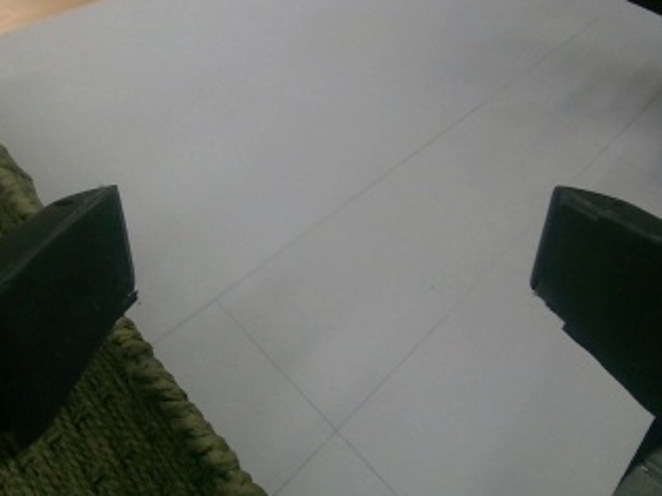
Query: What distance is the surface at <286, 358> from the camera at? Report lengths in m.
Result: It's 0.228 metres away.
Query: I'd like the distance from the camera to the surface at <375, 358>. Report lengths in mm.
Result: Its depth is about 237 millimetres.
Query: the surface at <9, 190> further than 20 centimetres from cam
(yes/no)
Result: no
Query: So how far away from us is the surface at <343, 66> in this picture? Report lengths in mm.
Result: About 378 millimetres from the camera.
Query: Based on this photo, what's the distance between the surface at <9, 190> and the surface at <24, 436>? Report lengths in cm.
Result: It's about 9.0 centimetres.
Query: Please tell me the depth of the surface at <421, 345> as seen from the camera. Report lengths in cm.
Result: Depth: 24.5 centimetres.
